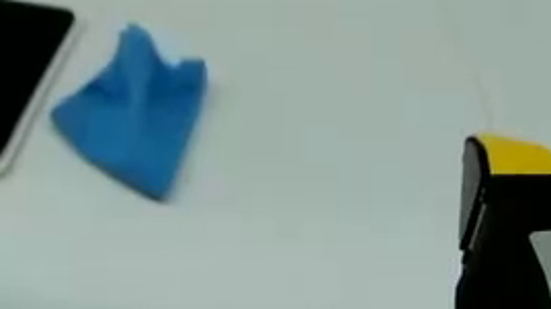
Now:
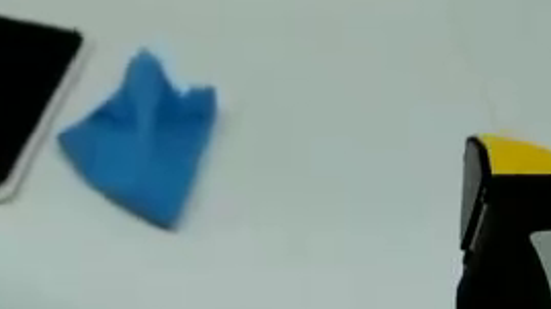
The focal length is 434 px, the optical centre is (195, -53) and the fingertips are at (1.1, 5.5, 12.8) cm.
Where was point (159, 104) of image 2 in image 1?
[151, 79]
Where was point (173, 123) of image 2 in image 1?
[164, 97]
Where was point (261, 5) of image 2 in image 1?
out of view
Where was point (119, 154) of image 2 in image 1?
[111, 129]
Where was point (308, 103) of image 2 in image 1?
[297, 79]
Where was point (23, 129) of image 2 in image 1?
[17, 106]
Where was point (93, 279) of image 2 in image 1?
[86, 253]
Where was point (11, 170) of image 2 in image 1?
[5, 146]
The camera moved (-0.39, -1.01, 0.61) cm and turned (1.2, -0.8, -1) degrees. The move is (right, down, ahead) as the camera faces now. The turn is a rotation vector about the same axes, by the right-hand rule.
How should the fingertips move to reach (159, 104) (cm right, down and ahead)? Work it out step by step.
Same point in image 1: (151, 79)
Lens distortion: too large to triangulate
Depth ≈ 26.7 cm
Right of the camera ≈ -2.3 cm
Down from the camera ≈ 10.2 cm
Offset = (right, down, depth) - fingertips = (-2.3, 10.2, 26.7) - (1.1, 5.5, 12.8) = (-3.4, 4.7, 13.9) cm
Between the fingers? no
